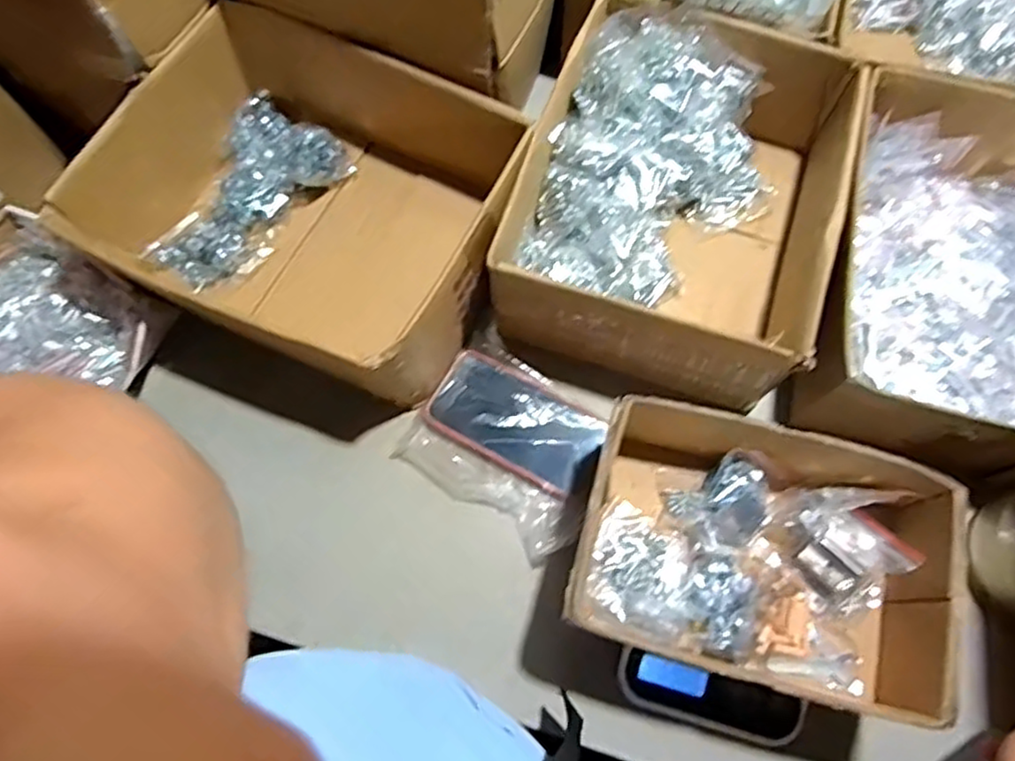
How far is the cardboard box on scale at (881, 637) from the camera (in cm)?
50.2
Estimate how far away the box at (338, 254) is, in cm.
61.0
